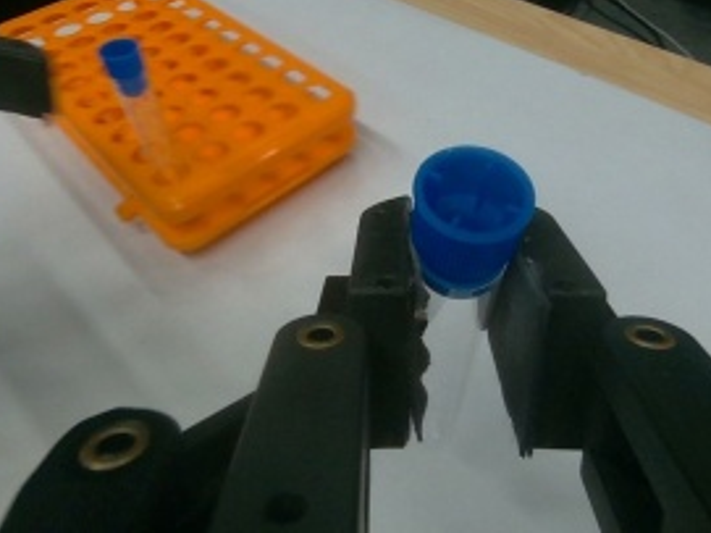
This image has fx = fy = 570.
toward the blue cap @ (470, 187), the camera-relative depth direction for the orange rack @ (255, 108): closer
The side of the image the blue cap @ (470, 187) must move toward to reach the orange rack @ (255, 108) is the left.
